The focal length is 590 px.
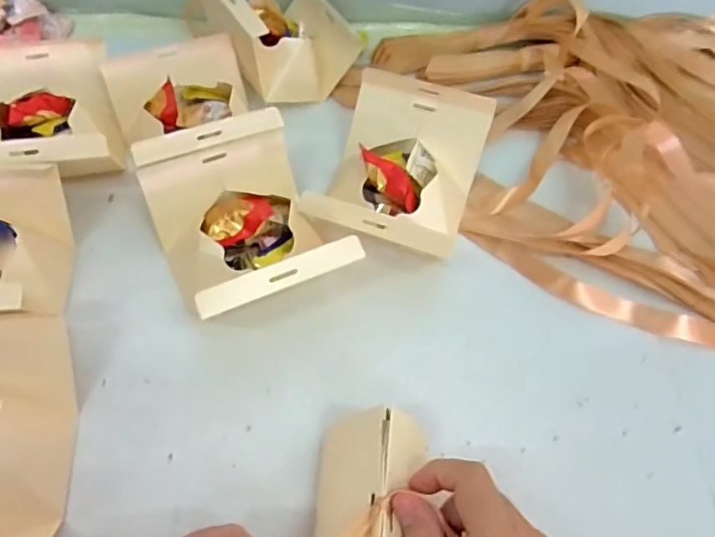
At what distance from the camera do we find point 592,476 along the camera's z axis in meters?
0.422

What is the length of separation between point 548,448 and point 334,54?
43.5 centimetres

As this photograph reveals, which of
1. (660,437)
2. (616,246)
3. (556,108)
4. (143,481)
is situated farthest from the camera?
(556,108)

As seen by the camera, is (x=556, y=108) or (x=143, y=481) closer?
(x=143, y=481)

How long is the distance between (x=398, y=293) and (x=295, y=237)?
0.320ft

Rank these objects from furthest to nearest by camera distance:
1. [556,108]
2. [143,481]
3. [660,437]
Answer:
[556,108] → [660,437] → [143,481]

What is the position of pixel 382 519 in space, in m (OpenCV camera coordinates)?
(0.014, 0.143, 0.336)

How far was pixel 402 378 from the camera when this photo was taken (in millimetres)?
456

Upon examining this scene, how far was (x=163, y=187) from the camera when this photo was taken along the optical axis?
0.486m

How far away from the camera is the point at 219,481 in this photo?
0.406 metres

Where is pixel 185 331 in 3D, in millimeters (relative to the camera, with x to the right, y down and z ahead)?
(-135, 49, 464)

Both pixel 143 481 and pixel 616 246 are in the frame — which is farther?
pixel 616 246

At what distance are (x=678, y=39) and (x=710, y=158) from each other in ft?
0.614

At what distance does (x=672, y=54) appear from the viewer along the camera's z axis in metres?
0.686

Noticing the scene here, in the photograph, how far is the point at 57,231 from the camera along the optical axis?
0.484 m

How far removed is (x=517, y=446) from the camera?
16.90 inches

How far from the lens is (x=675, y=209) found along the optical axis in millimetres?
560

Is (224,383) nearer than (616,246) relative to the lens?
Yes

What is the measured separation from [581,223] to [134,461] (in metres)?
0.412

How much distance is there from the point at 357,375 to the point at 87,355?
204 millimetres

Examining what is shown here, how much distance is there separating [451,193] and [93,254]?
323 millimetres

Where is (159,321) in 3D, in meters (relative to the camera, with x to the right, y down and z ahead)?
(-0.156, 0.042, 0.466)

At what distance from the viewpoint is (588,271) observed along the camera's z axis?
0.519m
